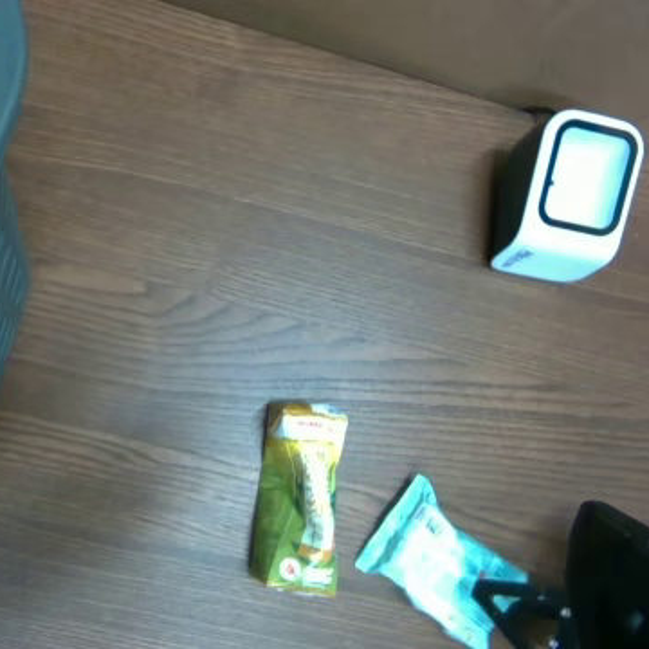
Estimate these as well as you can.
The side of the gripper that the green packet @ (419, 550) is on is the right.
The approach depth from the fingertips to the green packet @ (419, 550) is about 26 centimeters.
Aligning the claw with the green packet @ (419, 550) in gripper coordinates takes 13 centimeters to the right and 28 centimeters down.
